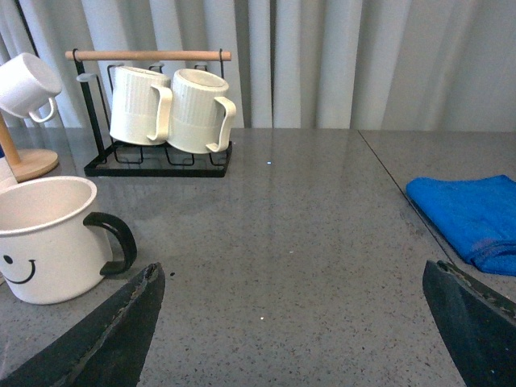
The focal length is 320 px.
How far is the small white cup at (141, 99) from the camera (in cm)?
44.5
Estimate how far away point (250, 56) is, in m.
0.680
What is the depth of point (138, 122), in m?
0.448
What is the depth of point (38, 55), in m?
0.637
